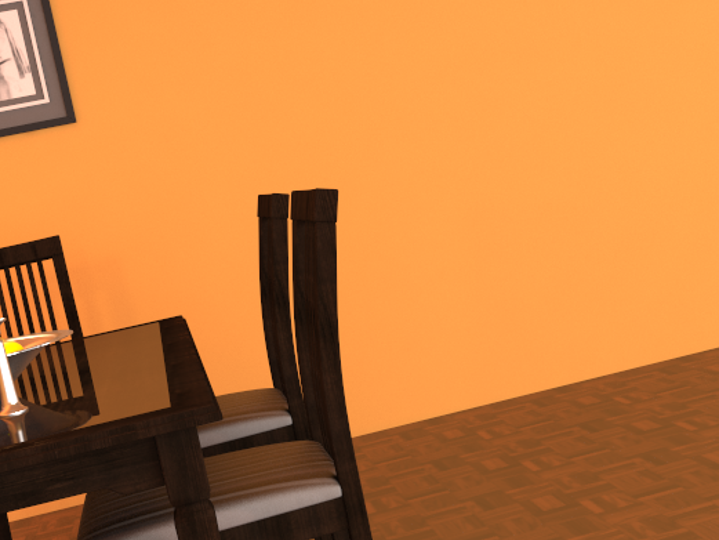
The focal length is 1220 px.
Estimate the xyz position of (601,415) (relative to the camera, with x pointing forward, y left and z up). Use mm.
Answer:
(3415, -673, -404)

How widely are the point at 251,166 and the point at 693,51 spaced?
4.81 feet

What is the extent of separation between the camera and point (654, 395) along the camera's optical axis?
3.51 metres

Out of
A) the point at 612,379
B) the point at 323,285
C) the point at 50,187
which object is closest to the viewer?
the point at 323,285

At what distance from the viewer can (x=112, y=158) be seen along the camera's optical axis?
3.61 m

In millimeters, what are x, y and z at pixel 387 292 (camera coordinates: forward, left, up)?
(3777, -85, -68)

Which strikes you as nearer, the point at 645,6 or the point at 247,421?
the point at 247,421

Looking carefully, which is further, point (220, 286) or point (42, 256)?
point (220, 286)

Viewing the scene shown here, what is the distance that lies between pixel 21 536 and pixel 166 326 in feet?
4.01

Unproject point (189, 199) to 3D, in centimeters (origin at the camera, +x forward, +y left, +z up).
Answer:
(366, 51, 21)

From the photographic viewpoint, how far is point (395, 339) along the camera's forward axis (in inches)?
149

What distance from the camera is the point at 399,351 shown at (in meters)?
3.79

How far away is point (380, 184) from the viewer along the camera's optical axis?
12.3 ft

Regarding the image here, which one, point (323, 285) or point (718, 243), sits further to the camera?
point (718, 243)

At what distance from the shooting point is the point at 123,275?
11.9 ft

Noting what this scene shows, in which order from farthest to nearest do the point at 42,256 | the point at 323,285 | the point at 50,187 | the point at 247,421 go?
1. the point at 50,187
2. the point at 42,256
3. the point at 247,421
4. the point at 323,285

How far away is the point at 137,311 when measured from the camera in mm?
3649

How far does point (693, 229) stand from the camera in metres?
3.94

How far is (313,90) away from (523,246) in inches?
32.2

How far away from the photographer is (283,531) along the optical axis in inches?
66.7

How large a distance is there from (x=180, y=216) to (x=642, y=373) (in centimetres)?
151

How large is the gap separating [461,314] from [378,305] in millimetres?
265

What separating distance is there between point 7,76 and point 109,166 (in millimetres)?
385
